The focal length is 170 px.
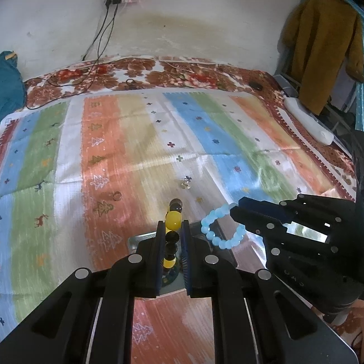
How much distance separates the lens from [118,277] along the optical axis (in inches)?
2.35

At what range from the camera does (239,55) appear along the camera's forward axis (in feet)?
2.907

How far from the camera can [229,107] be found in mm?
680

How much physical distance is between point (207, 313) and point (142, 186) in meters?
0.270

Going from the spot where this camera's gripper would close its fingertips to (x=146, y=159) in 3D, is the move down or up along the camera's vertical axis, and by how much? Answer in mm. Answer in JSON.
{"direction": "up", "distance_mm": 89}

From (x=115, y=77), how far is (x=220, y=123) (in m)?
0.531

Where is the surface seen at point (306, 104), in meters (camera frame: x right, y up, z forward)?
(0.775, 0.476, 0.780)

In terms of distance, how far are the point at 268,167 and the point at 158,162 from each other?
0.329 metres

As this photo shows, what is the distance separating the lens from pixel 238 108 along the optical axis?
0.696 m

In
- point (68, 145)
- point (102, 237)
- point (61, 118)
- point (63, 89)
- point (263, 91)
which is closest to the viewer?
point (102, 237)

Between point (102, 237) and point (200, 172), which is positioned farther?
point (200, 172)

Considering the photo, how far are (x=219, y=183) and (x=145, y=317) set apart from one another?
0.314 meters

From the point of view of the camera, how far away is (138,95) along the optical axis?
594mm

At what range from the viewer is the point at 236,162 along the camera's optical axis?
44.8 cm

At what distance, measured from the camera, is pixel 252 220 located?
146 mm

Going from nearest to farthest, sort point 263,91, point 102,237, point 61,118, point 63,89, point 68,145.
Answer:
1. point 102,237
2. point 68,145
3. point 61,118
4. point 63,89
5. point 263,91

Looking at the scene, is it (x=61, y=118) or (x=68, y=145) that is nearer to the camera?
(x=68, y=145)

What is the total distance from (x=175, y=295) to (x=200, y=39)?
1.152m

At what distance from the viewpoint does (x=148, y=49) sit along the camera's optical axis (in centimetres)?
73.2

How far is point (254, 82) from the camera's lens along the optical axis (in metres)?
0.902

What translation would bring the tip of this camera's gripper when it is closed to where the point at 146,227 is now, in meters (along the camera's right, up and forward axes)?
(-0.056, -0.046, 0.170)

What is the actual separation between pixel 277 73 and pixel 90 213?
1.530 meters

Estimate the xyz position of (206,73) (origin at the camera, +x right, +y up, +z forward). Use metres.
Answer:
(0.146, 0.600, 0.809)

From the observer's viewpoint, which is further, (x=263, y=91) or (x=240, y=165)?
(x=263, y=91)

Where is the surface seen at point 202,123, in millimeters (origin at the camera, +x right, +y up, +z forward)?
(68, 190, 538)

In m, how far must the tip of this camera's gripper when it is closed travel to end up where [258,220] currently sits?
0.077

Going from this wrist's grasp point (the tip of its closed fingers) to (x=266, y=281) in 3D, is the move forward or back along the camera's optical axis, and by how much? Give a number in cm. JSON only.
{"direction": "back", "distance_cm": 7.2}
